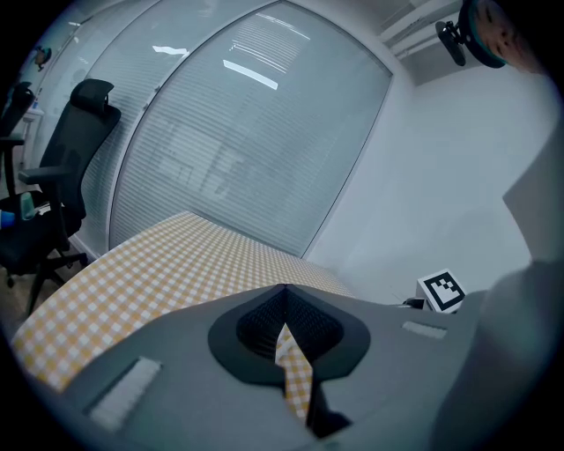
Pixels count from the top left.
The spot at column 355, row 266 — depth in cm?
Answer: 67.0
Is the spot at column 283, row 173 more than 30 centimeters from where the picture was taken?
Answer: yep
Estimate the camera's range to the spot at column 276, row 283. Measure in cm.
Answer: 35.6
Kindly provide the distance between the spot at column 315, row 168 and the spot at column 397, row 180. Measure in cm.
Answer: 44.2
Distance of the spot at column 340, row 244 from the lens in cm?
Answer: 72.3
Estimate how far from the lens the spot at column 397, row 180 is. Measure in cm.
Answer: 53.8
